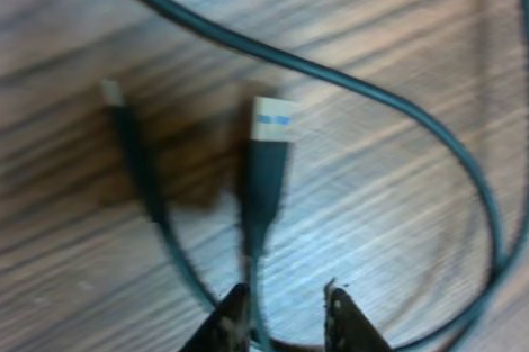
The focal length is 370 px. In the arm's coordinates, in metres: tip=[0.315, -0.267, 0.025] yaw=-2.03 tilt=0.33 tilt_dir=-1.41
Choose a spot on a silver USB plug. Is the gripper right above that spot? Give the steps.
Silver USB plug: at (269, 124)
Going straight down, the gripper lands at: (267, 252)
Offset right in the picture ≈ 0.000 m
Offset up in the picture ≈ 0.043 m
Picture right, in the arm's axes = (cos(yaw), sin(yaw)) = (cos(-2.03), sin(-2.03)) = (-0.443, -0.896)
Picture up, in the arm's axes = (-sin(yaw), cos(yaw)) = (0.896, -0.443)
Move = offset right · picture right + offset up · picture up = 0.000 · (-0.443, -0.896) + 0.043 · (0.896, -0.443) = (0.039, -0.019) m
New position = tip + move = (0.315, -0.267) + (0.039, -0.019) = (0.354, -0.286) m
Distance to move = √(0.039² + (-0.019)²) = 0.043 m
Lined up (within 0.02 m)? 0.043 ≥ 0.02, so no
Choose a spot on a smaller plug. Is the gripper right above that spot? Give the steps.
Smaller plug: at (113, 93)
Going straight down, the gripper lands at: (267, 252)
Offset right in the picture ≈ -0.042 m
Offset up in the picture ≈ 0.052 m
Picture right, in the arm's axes = (cos(yaw), sin(yaw)) = (cos(-2.03), sin(-2.03)) = (-0.443, -0.896)
Picture up, in the arm's axes = (-sin(yaw), cos(yaw)) = (0.896, -0.443)
Move = offset right · picture right + offset up · picture up = -0.042 · (-0.443, -0.896) + 0.052 · (0.896, -0.443) = (0.065, 0.015) m
New position = tip + move = (0.315, -0.267) + (0.065, 0.015) = (0.380, -0.252) m
Distance to move = √(0.065² + 0.015²) = 0.067 m
Lined up (within 0.02 m)? 0.067 ≥ 0.02, so no
